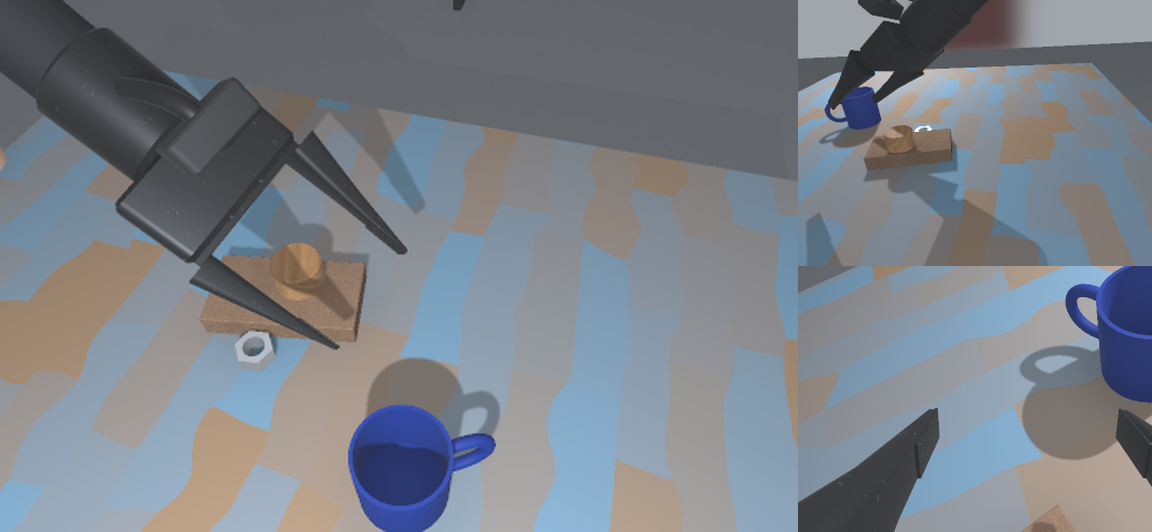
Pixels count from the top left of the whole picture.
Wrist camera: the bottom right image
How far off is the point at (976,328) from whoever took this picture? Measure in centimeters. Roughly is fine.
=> About 35 cm.
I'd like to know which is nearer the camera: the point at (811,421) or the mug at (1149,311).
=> The mug at (1149,311).
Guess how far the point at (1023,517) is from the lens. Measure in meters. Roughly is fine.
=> About 0.23 m.
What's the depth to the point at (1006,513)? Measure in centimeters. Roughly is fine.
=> About 24 cm.
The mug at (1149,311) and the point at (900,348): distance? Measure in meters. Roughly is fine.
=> About 0.26 m.
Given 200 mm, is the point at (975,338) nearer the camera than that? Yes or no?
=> No.
